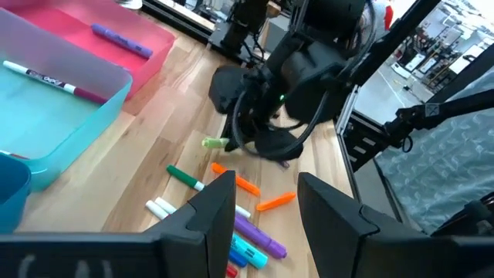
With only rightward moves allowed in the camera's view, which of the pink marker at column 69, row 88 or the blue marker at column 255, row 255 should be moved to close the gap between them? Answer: the pink marker
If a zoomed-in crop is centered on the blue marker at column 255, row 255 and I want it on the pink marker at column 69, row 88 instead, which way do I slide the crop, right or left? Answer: left
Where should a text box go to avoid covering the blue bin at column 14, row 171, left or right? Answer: right
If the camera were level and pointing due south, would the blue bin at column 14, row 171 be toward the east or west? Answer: east
